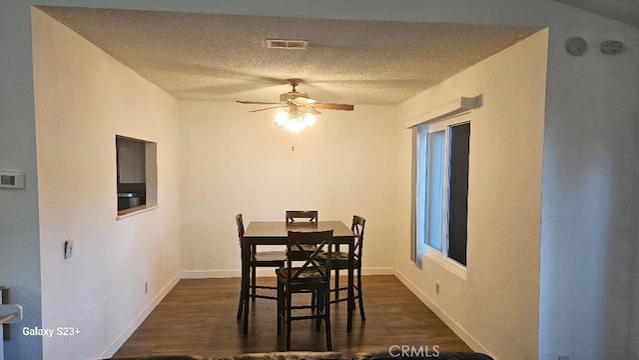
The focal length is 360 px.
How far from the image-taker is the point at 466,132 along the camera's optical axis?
3.50 m

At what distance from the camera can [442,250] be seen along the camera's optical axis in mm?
3908

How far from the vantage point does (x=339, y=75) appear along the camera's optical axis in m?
3.42

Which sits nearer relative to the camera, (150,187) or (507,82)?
(507,82)

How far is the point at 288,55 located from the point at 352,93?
64.8 inches

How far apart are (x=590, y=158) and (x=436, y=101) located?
1.73 m

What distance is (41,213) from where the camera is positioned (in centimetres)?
203

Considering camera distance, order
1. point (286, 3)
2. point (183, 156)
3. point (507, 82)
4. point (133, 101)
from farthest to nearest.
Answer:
point (183, 156)
point (133, 101)
point (507, 82)
point (286, 3)

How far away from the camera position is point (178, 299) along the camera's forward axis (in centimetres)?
417

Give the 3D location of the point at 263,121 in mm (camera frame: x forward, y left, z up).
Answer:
(5043, 787, 815)

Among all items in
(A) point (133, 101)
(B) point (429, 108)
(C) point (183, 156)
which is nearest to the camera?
(A) point (133, 101)

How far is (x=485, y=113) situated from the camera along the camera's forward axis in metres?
2.89

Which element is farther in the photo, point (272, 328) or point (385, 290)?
point (385, 290)

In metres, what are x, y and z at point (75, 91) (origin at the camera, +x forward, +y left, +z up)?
(2.39, 1.62, 0.58)

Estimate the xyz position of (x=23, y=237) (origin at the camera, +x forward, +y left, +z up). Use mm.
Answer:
(2006, 1643, -319)

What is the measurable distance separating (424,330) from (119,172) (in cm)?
384

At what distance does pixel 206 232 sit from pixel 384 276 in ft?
8.49

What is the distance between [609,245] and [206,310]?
3.53m

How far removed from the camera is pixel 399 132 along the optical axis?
5.07 metres

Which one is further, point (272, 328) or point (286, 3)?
point (272, 328)

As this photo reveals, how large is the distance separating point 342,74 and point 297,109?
22.0 inches

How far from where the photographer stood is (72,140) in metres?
2.35

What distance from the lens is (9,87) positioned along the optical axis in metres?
1.98
